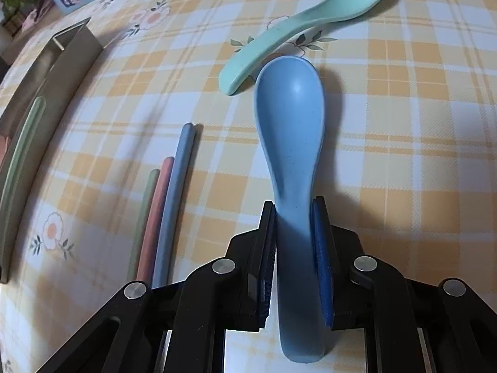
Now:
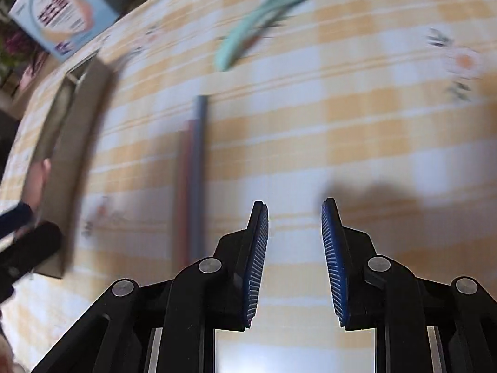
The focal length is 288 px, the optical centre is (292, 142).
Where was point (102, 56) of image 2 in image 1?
[94, 25]
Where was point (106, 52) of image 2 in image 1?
[102, 21]
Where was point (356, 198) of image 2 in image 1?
hidden
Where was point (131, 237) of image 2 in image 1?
[80, 281]
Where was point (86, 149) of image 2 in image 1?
[51, 138]
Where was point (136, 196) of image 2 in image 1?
[91, 231]
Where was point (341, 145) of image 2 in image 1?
hidden
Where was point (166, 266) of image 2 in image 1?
hidden
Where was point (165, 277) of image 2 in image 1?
hidden
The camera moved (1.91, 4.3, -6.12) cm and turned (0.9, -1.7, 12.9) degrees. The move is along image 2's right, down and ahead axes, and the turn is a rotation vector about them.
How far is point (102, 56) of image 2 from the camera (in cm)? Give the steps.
Same point in image 1: (94, 25)
Lens distortion: too large to triangulate
Depth ≈ 38.1 cm
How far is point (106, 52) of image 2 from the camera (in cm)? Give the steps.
Same point in image 1: (102, 21)
Lens distortion: too large to triangulate
Depth ≈ 37.9 cm
